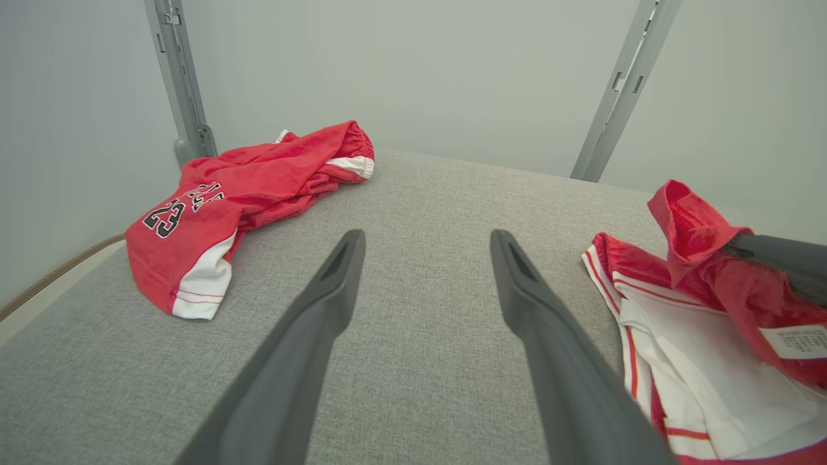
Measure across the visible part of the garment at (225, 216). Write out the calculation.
Physical size ≈ 23.2 cm
Opposite edges: (141, 292), (326, 128)
Apparent size = √((326 - 141)² + (292 - 128)²) = 247 px
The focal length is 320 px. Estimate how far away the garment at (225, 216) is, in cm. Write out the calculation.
Depth = focal length · physical size / apparent size = 320 · 23.2 / 247 = 30.1 cm
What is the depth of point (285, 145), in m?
0.360
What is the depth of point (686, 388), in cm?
19.0
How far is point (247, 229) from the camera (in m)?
0.279
